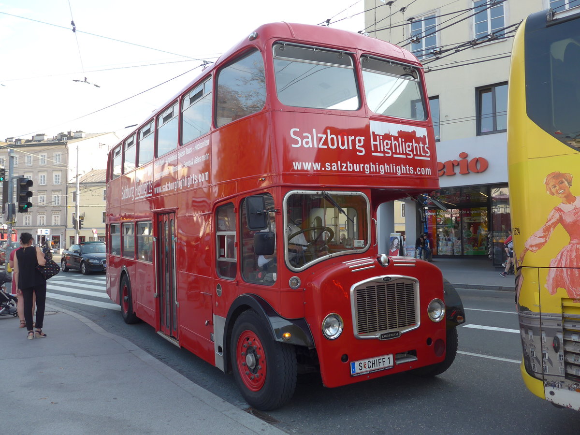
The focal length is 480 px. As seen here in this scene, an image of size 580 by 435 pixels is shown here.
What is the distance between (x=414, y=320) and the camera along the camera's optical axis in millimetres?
4773

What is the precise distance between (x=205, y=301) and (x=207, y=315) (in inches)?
7.0

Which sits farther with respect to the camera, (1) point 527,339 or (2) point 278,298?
(2) point 278,298

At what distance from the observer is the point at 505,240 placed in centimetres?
1905

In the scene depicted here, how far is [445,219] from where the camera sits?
24438mm

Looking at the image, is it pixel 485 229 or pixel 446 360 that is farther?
pixel 485 229

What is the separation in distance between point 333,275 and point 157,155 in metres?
4.64

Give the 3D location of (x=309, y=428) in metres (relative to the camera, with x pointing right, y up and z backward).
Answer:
(0.17, -1.84, -4.17)

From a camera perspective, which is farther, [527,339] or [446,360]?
[446,360]

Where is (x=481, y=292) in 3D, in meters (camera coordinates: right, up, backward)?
(5.53, -2.16, -13.83)

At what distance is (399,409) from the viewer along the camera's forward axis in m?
4.54

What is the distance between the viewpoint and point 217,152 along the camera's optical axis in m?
5.55

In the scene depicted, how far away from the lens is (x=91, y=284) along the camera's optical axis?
57.9 feet

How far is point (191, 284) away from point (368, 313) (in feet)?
9.09

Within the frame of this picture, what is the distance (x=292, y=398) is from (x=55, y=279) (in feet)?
57.9

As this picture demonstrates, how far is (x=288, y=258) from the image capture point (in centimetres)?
451

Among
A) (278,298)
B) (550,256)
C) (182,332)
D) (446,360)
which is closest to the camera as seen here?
(550,256)

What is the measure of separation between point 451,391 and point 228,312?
247cm

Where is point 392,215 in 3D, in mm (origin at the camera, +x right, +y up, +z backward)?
(4410, 73, -20641)

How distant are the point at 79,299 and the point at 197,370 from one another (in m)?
8.80

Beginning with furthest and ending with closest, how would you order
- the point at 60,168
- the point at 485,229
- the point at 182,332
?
the point at 60,168, the point at 485,229, the point at 182,332

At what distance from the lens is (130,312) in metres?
9.37

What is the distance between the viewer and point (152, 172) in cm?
805
